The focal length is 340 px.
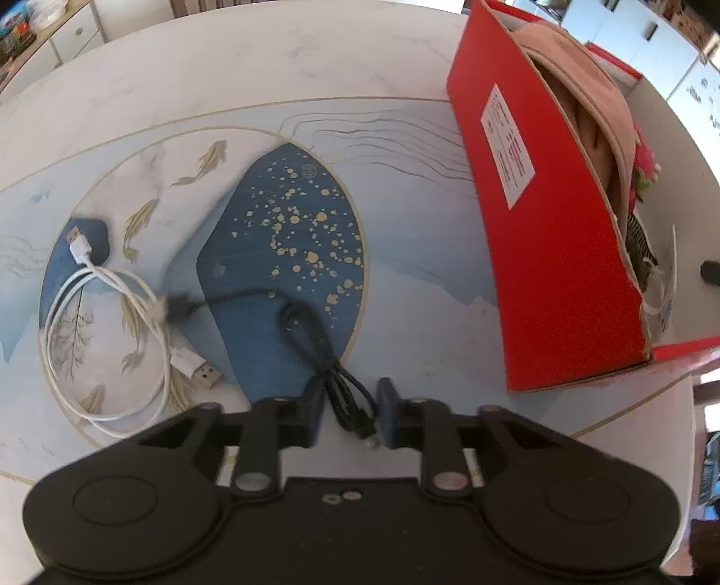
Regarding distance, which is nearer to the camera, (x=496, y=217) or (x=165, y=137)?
(x=496, y=217)

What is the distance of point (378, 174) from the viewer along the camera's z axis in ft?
0.708

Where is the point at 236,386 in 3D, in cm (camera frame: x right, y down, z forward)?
(-6.1, 4.2, 16.4)

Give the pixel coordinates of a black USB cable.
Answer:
(311, 333)

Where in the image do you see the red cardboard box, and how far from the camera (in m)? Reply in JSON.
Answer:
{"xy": [553, 251], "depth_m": 0.127}

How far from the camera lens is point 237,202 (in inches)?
7.89

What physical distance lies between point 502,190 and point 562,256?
0.069 m

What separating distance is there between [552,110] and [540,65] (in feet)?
0.174

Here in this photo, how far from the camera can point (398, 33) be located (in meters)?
0.297

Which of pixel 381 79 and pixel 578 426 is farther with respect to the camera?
pixel 381 79

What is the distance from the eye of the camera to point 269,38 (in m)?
0.279

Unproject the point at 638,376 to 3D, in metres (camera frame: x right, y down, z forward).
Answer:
(0.216, 0.054, 0.181)

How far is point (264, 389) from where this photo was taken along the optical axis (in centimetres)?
16.5

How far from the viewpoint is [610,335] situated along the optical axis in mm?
90

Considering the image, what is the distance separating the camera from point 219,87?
24.2cm

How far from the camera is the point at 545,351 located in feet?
0.444

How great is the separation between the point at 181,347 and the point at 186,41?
0.384 metres

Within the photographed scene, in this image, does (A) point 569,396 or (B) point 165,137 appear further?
(B) point 165,137

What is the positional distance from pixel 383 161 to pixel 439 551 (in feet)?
0.746

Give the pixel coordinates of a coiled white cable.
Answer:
[112, 279]
